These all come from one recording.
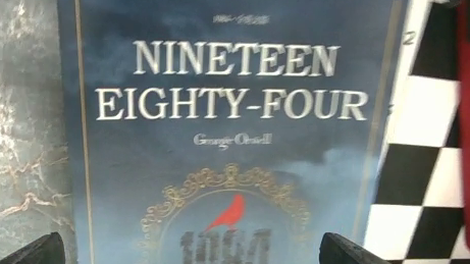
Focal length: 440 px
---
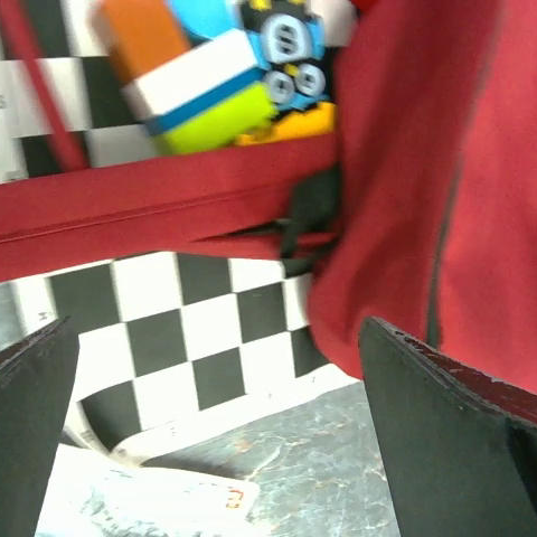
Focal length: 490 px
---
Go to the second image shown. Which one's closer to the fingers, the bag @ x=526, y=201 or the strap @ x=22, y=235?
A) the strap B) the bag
A)
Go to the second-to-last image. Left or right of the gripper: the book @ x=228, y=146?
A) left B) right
B)
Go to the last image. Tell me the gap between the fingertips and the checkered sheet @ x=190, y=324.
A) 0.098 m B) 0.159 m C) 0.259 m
B)
